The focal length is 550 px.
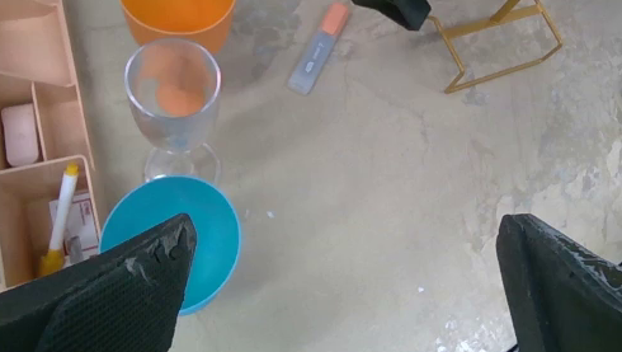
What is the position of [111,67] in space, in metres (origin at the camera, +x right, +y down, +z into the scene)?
(-0.189, -0.104, 0.543)

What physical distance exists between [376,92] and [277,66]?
0.110 metres

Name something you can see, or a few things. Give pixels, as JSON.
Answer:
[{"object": "clear goblet", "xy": [173, 94]}]

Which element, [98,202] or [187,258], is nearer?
[187,258]

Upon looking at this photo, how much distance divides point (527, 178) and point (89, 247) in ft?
1.457

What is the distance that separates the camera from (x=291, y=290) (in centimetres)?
52.0

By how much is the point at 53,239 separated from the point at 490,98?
45.9cm

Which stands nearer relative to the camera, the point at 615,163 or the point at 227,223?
the point at 227,223

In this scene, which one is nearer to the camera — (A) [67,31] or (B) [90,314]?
(B) [90,314]

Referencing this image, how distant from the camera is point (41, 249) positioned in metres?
0.482

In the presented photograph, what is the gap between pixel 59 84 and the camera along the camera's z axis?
19.75 inches

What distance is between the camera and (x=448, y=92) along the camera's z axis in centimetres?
60.7

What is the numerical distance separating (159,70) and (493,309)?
40.0 cm

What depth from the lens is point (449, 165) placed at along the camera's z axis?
0.584 m

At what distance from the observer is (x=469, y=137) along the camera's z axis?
1.958 feet

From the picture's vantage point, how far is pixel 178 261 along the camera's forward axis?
0.473 ft

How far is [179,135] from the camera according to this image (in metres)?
0.351

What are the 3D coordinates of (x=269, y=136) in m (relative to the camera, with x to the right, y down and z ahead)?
(-0.039, -0.040, 0.554)
